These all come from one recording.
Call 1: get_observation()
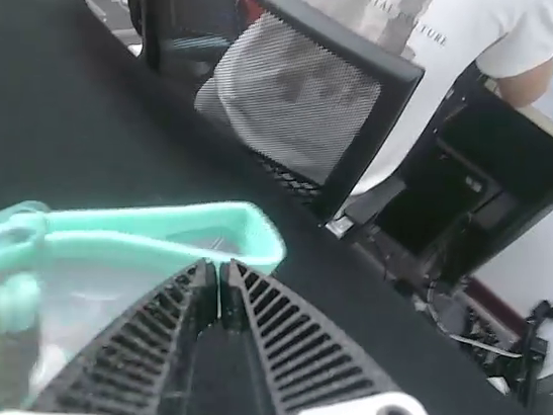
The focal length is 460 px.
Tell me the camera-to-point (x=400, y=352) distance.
17.4 inches.
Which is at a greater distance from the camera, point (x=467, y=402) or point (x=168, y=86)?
Point (x=168, y=86).
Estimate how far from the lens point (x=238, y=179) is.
20.6 inches.
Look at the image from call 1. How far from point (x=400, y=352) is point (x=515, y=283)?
56.1 inches.
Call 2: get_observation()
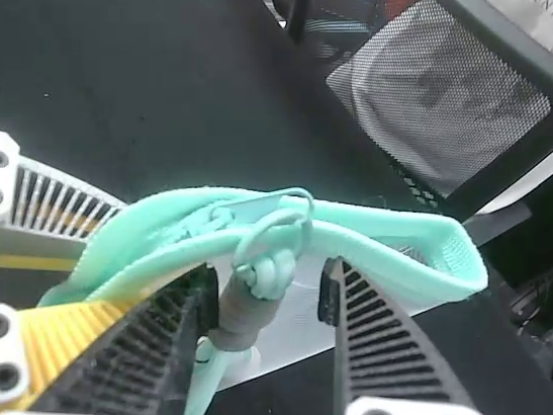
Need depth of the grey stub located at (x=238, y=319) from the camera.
5.3 inches.
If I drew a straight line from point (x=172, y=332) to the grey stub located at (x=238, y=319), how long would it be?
1.4 inches.
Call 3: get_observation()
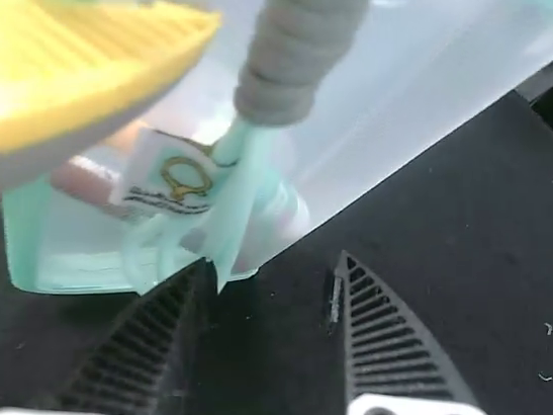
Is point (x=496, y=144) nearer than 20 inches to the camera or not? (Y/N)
Y.
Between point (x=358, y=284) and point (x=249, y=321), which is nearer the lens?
Point (x=358, y=284).
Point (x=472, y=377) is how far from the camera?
10.6 inches.
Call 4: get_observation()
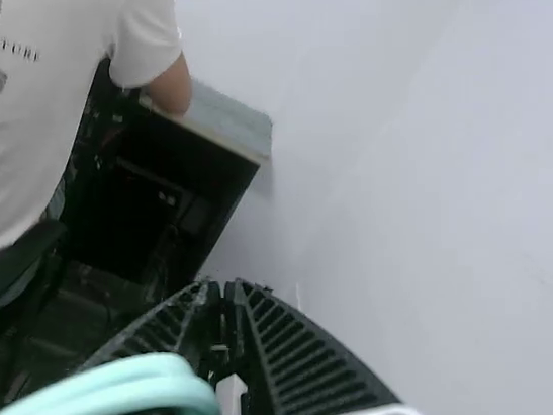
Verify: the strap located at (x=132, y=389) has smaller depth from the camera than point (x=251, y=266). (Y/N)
Y.
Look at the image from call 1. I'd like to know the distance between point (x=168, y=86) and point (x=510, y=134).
42.3 inches.
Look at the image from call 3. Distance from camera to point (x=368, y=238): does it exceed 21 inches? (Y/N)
N.
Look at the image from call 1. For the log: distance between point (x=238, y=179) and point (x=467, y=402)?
12.6 inches.
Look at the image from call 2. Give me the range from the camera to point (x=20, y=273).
11.8 inches.
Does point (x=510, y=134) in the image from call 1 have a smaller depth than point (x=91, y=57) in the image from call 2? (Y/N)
N.
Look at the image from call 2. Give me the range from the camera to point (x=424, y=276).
6.0 inches.
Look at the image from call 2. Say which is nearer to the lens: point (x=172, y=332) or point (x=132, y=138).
Point (x=172, y=332).
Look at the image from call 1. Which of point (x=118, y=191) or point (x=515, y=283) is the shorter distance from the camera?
Point (x=118, y=191).
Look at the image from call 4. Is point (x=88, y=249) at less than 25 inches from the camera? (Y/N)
N.
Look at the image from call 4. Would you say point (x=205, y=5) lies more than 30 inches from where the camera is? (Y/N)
Y.
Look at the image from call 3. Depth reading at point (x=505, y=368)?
10.9 inches.
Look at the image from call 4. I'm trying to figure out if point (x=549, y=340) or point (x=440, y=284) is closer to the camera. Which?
Point (x=549, y=340).
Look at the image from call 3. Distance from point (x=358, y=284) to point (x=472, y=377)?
7.4 inches.
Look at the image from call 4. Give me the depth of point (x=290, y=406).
3.2 inches.
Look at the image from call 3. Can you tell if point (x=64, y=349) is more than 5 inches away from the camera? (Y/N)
Y.
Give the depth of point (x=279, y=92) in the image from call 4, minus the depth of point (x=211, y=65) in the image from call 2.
36.1 inches.
